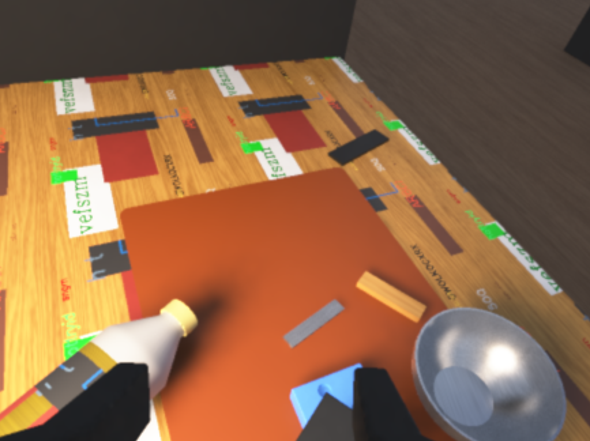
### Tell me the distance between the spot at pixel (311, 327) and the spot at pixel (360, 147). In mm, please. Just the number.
306

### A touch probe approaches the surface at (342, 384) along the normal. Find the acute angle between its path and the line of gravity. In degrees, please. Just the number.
0

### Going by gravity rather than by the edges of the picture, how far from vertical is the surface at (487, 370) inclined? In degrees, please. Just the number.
52

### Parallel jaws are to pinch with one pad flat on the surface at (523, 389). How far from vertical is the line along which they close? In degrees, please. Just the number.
51

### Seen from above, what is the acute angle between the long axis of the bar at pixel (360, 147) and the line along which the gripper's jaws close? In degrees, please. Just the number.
45

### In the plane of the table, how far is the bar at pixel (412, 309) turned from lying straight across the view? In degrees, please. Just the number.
35

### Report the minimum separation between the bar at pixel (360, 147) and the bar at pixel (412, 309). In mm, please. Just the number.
188

